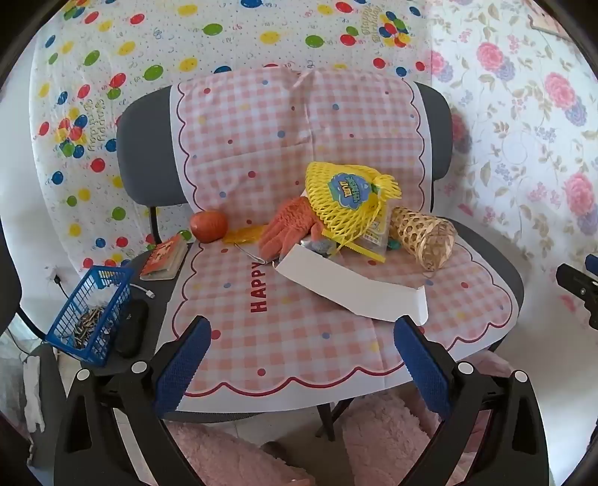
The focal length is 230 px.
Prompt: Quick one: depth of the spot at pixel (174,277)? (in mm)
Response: approximately 367 millimeters

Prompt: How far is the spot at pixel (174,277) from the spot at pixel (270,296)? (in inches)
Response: approximately 7.5 inches

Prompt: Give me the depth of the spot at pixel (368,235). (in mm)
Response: approximately 357 millimeters

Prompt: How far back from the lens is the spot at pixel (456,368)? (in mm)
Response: approximately 61 millimeters

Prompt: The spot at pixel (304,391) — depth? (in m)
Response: approximately 0.218 meters

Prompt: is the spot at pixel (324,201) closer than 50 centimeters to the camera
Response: yep

